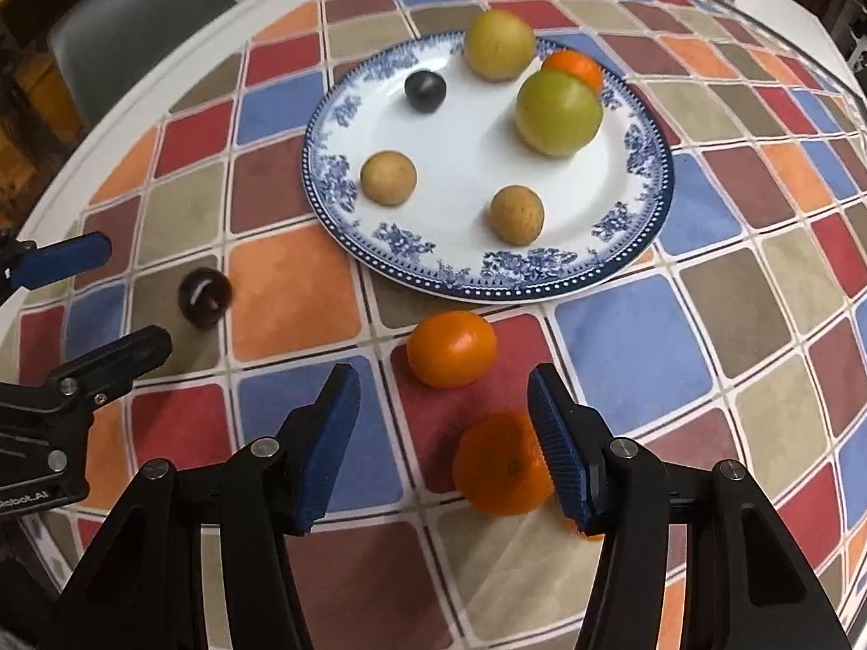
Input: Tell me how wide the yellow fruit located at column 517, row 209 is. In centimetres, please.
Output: It's about 2.5 cm across.
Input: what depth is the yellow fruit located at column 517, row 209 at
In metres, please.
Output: Estimated at 0.171 m.
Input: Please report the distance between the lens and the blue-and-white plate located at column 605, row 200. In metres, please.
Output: Somewhere near 0.193 m.
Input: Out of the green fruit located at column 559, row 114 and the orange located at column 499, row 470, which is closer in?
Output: That's the orange.
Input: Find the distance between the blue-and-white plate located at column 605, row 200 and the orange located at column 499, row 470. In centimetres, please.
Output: About 14.4 cm apart.
